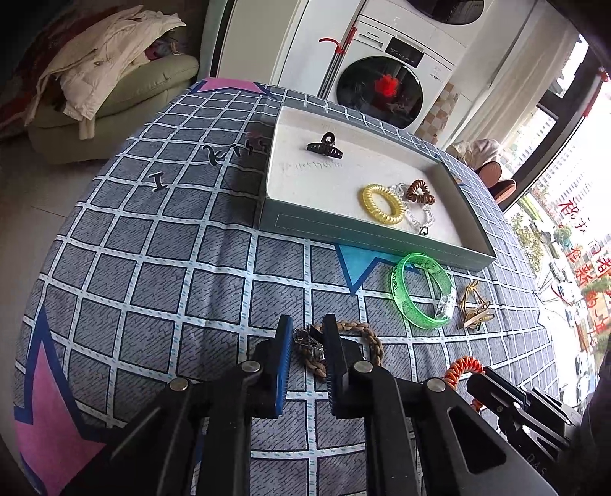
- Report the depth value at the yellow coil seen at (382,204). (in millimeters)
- It's 253mm away.
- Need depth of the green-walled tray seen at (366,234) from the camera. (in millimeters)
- Maybe 190mm.
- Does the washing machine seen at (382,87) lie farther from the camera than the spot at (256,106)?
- yep
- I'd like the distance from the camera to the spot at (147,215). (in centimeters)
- Looks like 16.2cm.
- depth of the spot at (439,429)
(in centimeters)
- Roughly 4.7cm from the viewpoint.
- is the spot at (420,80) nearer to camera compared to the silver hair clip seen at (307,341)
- nope
